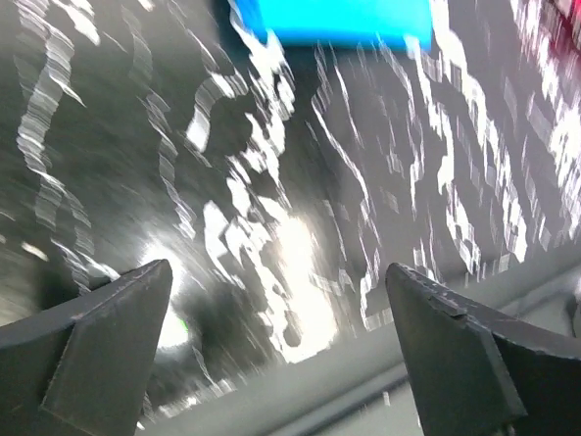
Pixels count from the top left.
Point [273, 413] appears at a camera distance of 19.4 cm.
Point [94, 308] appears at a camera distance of 9.4 cm.
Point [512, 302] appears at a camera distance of 30.9 cm.
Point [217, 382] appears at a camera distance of 17.5 cm.
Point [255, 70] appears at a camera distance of 21.2 cm.
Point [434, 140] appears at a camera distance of 27.3 cm.
